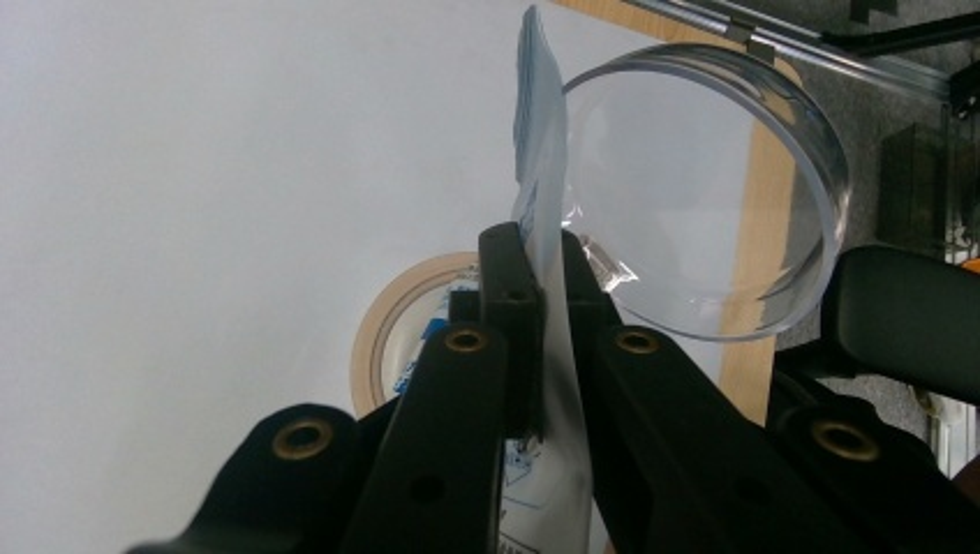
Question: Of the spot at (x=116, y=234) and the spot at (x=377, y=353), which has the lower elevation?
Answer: The spot at (x=116, y=234) is lower.

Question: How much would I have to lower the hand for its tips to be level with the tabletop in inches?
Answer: The drop is 6.0 in.

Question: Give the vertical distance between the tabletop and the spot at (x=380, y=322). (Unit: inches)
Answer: It's 3.7 in up.

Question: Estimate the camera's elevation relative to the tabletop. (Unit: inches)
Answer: The camera is at 10.2 in.

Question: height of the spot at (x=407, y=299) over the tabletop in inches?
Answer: It's 3.6 in up.

